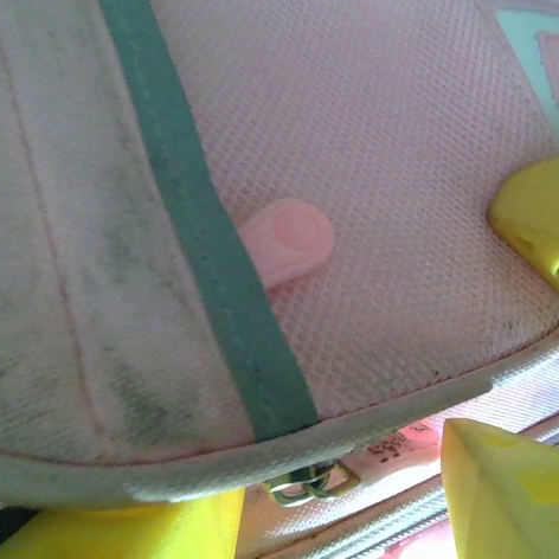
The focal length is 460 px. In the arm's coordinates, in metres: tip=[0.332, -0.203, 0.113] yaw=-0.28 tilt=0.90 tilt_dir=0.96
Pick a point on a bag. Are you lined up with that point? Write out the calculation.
Bag: at (130, 368)
Where the gripper would land, going straight down: (344, 444)
Error right in the picture ≈ -0.041 m
Error up in the picture ≈ 0.010 m
Picture right, in the arm's axes = (cos(yaw), sin(yaw)) = (cos(-0.28), sin(-0.28)) = (0.961, -0.276)
Picture up, in the arm's axes = (-sin(yaw), cos(yaw)) = (0.276, 0.961)
Move = error right × picture right + error up × picture up = -0.041 × (0.961, -0.276) + 0.010 × (0.276, 0.961) = (-0.037, 0.021) m
Target = tip + move = (0.332, -0.203) + (-0.037, 0.021) = (0.295, -0.182) m
Length of the move = √((-0.037)² + 0.021²) = 0.043 m
Lined up (within 0.02 m)? 0.043 ≥ 0.02, so no
